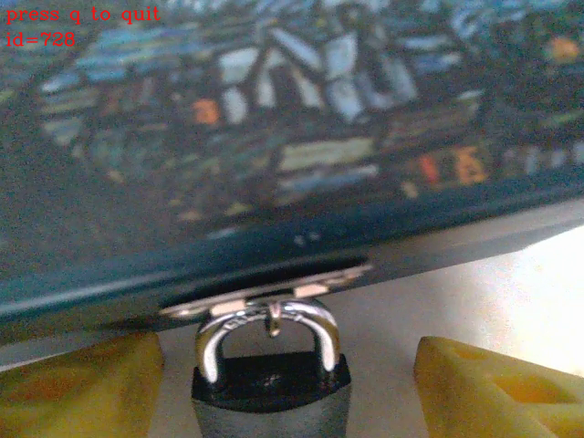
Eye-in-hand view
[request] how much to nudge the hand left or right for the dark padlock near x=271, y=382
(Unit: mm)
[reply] left: 4 mm
